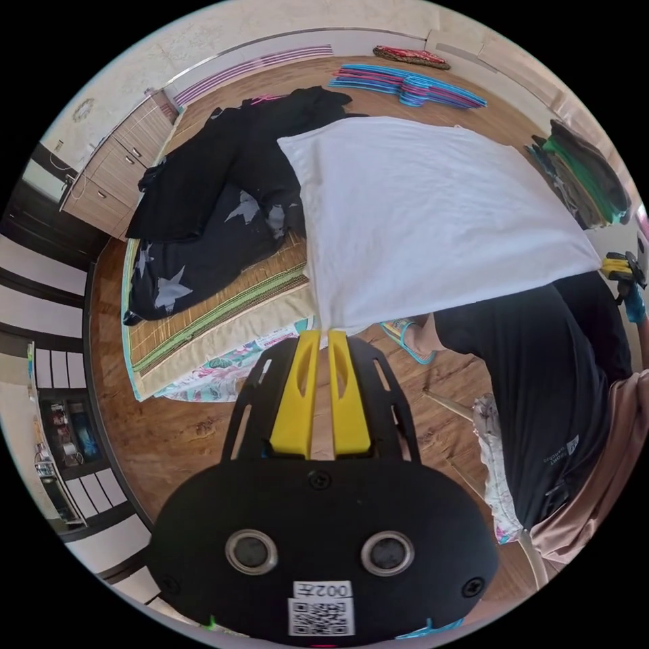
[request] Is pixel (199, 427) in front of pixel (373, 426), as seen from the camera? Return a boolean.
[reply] false
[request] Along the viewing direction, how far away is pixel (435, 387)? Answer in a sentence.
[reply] The z-distance from the camera to pixel (435, 387) is 0.764 metres.
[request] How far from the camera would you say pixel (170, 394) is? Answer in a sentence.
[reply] The range from the camera to pixel (170, 394) is 0.290 metres.
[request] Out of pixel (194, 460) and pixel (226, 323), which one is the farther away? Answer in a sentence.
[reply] Out of pixel (194, 460) and pixel (226, 323), the one further from the camera is pixel (194, 460).
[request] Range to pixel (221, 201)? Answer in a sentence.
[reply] The distance between the camera and pixel (221, 201) comes out to 0.253 metres.
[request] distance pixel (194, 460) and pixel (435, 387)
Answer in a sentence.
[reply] The real-world distance between pixel (194, 460) and pixel (435, 387) is approximately 1.418 metres.
